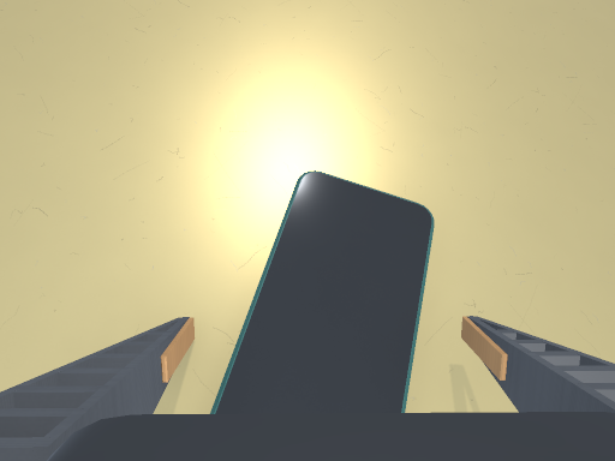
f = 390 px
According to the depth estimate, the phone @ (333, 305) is 6.4 in from the camera.
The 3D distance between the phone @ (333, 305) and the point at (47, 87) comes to 7.3 in.
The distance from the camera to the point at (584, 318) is 7.2 in.
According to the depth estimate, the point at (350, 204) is 7.3 in from the camera.
